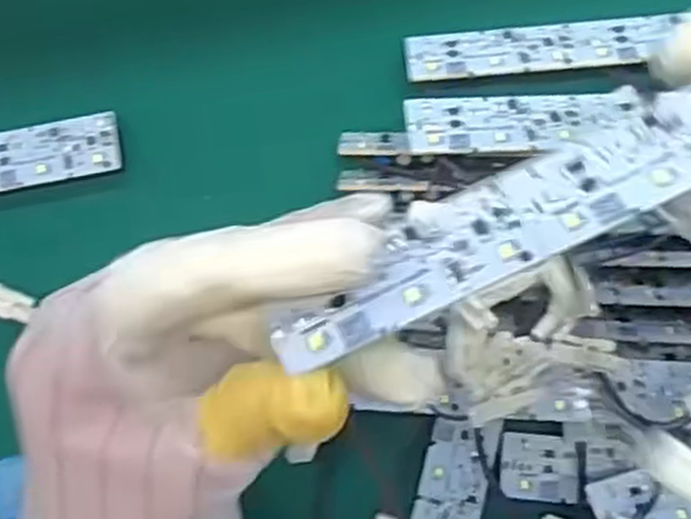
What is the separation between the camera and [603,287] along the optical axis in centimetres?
32.0

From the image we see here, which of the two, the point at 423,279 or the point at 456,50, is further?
the point at 456,50

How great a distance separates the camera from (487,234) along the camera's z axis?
198 mm

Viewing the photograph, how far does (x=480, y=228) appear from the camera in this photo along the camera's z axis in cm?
19.9

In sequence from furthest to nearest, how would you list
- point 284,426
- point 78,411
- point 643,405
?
point 643,405 → point 78,411 → point 284,426

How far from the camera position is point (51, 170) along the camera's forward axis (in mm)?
348

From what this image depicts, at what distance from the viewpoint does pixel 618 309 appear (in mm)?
324

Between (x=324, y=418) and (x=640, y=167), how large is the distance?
94 mm

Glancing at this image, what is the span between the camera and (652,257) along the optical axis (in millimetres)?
318

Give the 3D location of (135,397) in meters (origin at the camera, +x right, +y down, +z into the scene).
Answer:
(-0.049, 0.032, 0.203)

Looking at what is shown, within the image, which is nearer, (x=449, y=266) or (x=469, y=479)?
(x=449, y=266)

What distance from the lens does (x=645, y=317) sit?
1.054 ft

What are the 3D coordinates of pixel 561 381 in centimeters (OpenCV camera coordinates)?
(7.7, 4.3, 31.1)

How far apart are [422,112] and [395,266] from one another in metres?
0.13

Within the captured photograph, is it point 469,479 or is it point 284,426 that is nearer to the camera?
point 284,426

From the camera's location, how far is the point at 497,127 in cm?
31.2

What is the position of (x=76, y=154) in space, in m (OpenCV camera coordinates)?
(-0.109, -0.043, 0.346)

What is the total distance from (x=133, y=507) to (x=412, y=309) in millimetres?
82

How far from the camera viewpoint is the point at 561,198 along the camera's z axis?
200mm

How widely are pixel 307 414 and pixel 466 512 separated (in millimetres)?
176

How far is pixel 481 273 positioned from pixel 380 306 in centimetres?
2.4

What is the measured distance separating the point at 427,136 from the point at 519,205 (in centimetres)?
11.4

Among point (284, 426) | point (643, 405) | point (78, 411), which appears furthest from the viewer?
point (643, 405)
